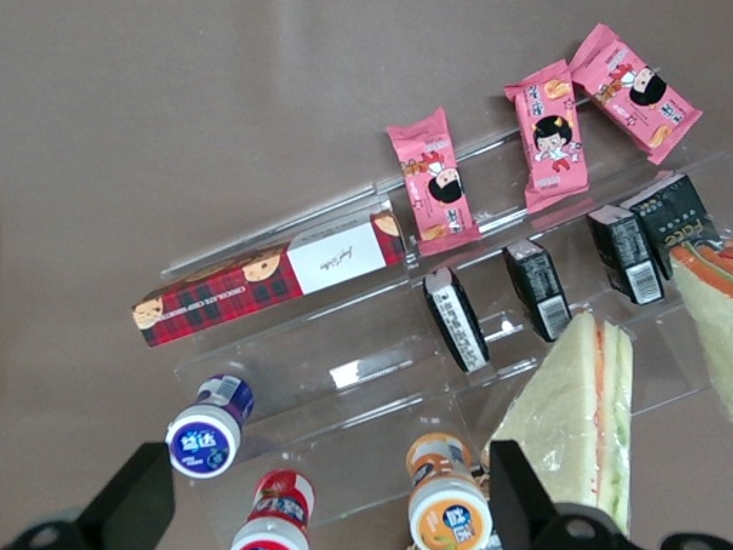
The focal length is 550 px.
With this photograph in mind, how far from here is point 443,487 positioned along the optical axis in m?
0.37

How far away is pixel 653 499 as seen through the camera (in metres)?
0.62

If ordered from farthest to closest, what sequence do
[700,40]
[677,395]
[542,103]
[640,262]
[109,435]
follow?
[109,435]
[677,395]
[700,40]
[542,103]
[640,262]

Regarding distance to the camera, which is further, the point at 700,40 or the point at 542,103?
the point at 700,40

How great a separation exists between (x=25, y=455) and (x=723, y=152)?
81.2cm

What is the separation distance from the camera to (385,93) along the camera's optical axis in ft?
1.74

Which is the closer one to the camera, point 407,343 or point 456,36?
point 456,36

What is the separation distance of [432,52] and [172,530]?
59.7 cm

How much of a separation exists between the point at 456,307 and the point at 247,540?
22.4cm

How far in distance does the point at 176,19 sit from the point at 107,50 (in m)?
0.07

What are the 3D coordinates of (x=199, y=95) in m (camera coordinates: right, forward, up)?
(-0.164, 0.535, 0.177)

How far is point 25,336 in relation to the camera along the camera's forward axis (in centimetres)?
59.4

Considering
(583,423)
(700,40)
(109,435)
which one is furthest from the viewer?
(109,435)

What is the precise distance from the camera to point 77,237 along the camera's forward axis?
569mm

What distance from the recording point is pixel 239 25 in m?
0.52

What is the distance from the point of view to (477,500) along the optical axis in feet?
1.21

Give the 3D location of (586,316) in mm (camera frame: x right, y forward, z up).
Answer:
(166, 415, -31)

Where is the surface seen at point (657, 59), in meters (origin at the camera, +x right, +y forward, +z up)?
(0.281, 0.519, 0.209)

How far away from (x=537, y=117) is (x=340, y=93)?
0.19 meters

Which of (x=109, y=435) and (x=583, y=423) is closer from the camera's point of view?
(x=583, y=423)

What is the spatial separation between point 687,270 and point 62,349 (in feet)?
1.98

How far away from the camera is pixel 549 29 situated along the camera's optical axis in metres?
0.52

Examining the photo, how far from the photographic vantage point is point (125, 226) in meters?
0.56
